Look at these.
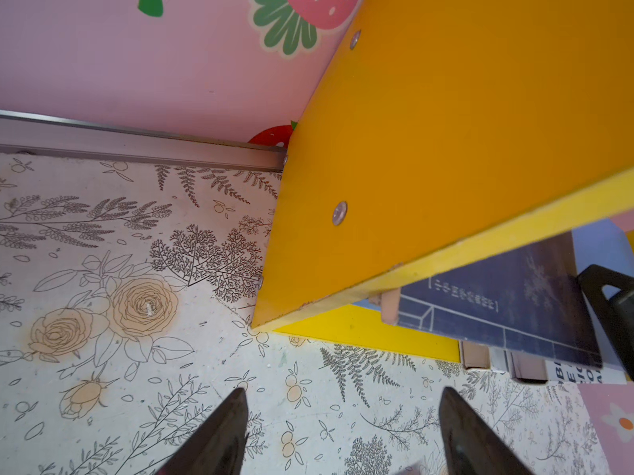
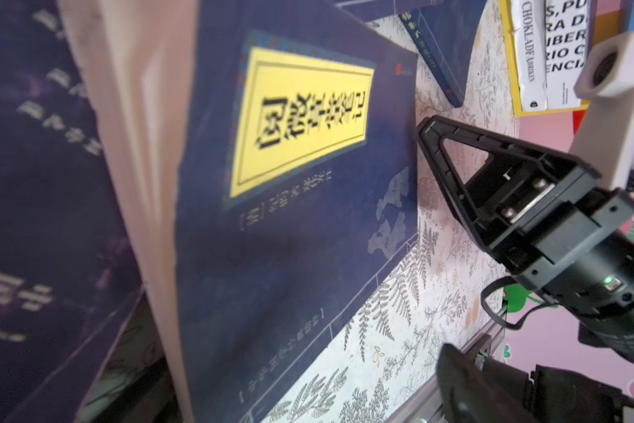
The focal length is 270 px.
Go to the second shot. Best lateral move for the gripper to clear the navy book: left.
